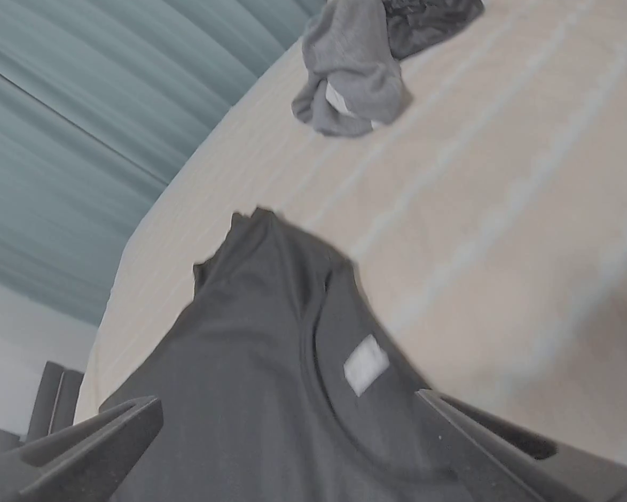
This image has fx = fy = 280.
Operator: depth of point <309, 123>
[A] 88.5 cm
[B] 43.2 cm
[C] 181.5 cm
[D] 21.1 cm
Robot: [B] 43.2 cm
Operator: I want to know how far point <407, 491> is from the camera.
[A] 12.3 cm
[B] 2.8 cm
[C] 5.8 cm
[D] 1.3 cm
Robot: [A] 12.3 cm
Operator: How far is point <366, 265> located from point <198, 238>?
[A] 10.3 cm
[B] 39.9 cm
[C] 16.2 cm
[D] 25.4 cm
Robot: [B] 39.9 cm
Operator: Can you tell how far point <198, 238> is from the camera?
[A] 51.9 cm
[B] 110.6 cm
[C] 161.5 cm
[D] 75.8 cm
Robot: [A] 51.9 cm
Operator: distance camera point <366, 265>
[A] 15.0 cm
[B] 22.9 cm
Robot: [B] 22.9 cm
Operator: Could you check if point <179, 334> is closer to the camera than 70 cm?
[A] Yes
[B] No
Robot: [A] Yes
